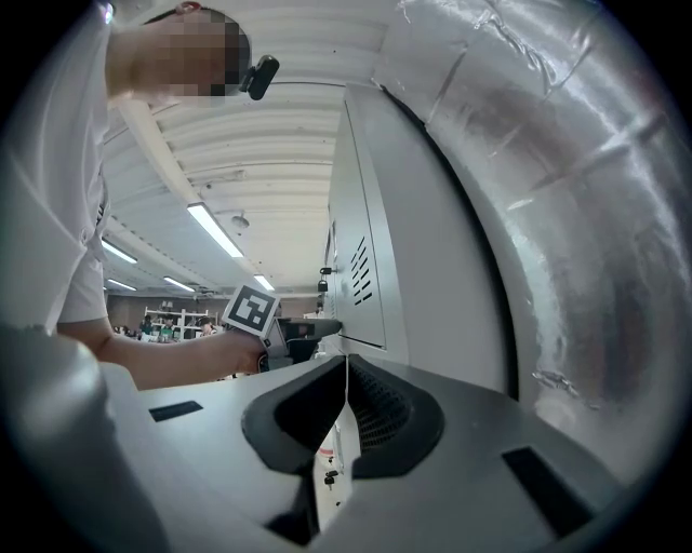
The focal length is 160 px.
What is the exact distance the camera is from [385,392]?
0.068m

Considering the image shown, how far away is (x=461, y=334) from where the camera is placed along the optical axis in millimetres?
102

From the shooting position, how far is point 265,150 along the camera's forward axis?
45.87 inches

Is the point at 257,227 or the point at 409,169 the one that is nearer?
the point at 409,169

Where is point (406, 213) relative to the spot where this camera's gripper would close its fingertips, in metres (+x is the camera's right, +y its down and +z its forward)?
(0.048, -0.098, 0.000)

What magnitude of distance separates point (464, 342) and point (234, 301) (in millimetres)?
259

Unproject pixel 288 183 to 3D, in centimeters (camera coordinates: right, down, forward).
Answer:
(-63.5, -101.3, 156.4)

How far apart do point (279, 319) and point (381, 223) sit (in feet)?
0.630

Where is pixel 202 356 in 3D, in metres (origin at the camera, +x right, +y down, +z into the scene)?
(-0.182, 0.101, 0.154)

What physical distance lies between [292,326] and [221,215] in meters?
2.370

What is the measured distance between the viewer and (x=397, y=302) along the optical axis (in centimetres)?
9.3

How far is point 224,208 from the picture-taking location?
171.7cm

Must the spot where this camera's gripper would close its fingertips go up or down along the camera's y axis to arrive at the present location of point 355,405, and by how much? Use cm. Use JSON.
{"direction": "down", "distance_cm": 3.0}

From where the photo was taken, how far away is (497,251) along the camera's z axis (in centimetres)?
9.3

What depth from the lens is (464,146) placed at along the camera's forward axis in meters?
0.103

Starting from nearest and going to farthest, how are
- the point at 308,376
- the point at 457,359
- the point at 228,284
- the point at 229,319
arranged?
the point at 308,376
the point at 457,359
the point at 229,319
the point at 228,284

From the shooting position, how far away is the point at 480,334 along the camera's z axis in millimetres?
104

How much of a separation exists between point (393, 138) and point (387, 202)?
105 mm

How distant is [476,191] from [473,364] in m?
0.138

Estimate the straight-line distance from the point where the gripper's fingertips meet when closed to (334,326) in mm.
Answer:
172

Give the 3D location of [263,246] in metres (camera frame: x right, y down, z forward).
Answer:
(-1.511, -0.546, 2.733)

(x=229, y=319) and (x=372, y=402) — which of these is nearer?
(x=372, y=402)

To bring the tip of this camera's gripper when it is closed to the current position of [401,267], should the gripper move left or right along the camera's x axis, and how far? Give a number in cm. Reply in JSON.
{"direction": "right", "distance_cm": 3.9}

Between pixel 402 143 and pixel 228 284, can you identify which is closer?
pixel 402 143

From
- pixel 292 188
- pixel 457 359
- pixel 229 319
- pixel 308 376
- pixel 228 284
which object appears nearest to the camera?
pixel 308 376

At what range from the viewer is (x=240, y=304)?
20.0 centimetres

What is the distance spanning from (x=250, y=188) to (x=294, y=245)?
138.1cm
